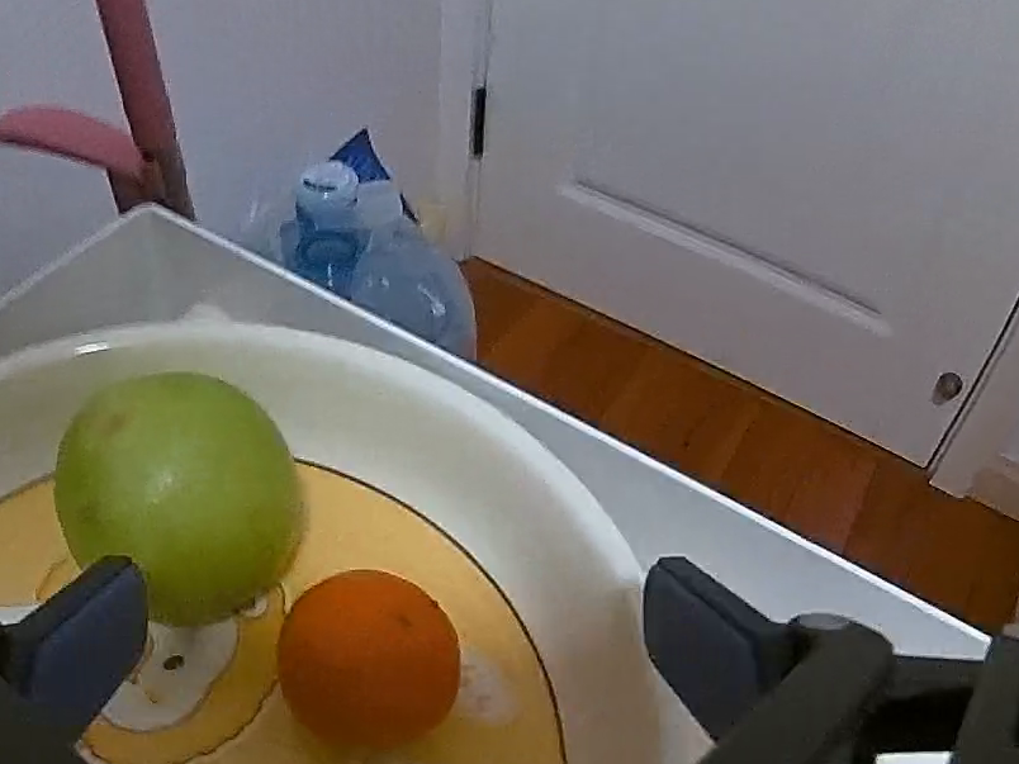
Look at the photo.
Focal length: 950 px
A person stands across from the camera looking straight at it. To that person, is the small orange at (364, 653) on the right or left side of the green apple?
left
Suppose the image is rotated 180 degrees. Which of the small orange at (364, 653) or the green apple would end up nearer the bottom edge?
the green apple
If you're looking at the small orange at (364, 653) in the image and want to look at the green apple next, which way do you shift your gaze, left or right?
left
